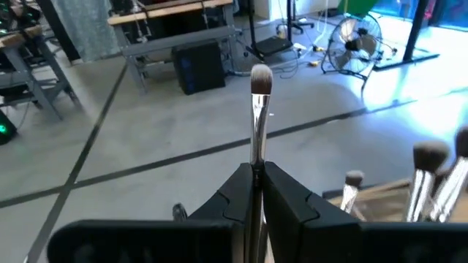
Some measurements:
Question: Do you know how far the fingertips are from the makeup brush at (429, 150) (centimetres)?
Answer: Close to 14.5 cm.

